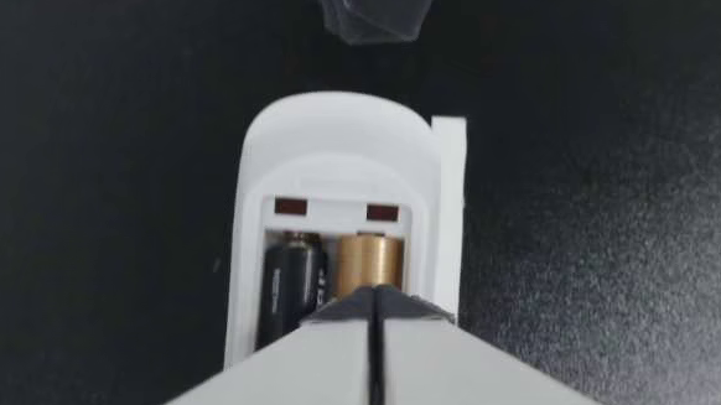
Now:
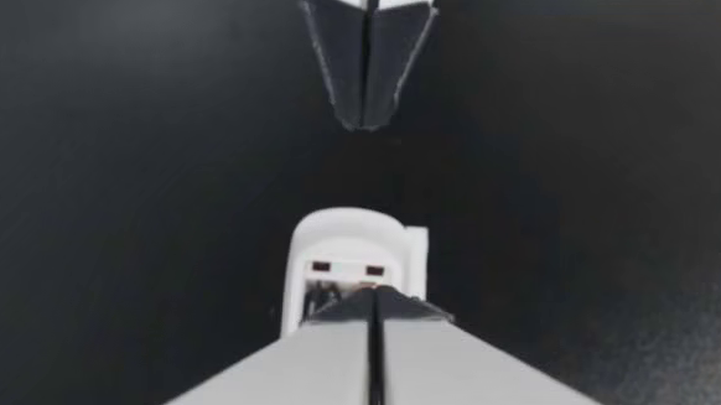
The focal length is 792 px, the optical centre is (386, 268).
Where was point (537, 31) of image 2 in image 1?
out of view
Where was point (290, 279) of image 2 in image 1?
[241, 224]
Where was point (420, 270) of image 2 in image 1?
[455, 196]
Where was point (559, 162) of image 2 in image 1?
[682, 3]
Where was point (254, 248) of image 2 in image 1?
[185, 162]
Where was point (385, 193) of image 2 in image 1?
[396, 63]
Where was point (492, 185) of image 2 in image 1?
[571, 44]
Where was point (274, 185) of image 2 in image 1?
[213, 51]
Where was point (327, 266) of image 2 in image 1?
[302, 207]
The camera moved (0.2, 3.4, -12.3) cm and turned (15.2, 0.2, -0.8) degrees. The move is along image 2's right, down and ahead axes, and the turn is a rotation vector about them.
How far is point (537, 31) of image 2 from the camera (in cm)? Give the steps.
Same point in image 1: out of view, so can't triangulate
Depth ~ 36.3 cm
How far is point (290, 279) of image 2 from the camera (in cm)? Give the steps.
Same point in image 1: (241, 224)
Lens distortion: small
With the camera's turn undone = (241, 224) rotated by (-15.2, -0.2, 0.8) degrees = (234, 435)
Shift in y = 435 - 279 = 156 px
Pixels from centre = 435 - 268 = 167 px
Depth = (focal length * move down - pixels from centre * move ahead) / shift = (792 * 3.4 - 167 * (-12.3)) / 156 = (2692.8 - (-2054.1)) / 156 = 4746.9 / 156 = 30.4 cm
